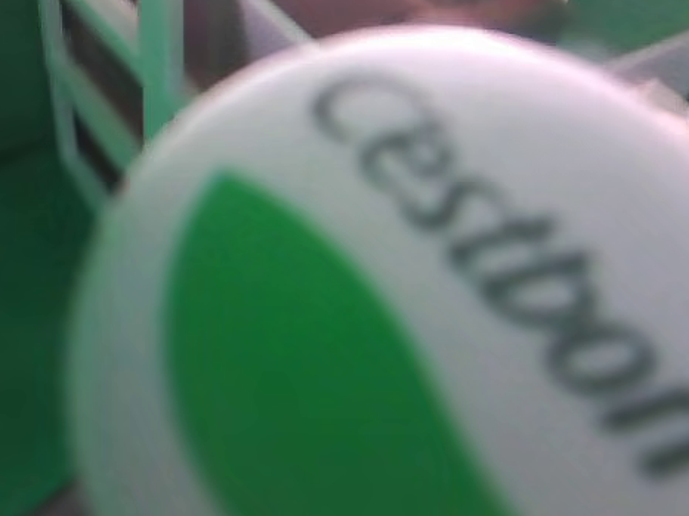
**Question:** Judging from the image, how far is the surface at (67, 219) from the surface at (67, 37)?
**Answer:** Roughly 6.3 inches

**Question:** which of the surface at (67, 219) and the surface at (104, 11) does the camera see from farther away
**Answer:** The surface at (67, 219)

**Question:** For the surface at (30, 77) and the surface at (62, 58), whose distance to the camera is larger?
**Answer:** The surface at (30, 77)

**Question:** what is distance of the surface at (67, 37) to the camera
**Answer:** Roughly 17.1 inches

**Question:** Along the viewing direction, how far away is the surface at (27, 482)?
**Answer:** Roughly 16.3 inches

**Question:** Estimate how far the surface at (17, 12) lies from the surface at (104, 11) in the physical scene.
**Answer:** Roughly 8.0 inches

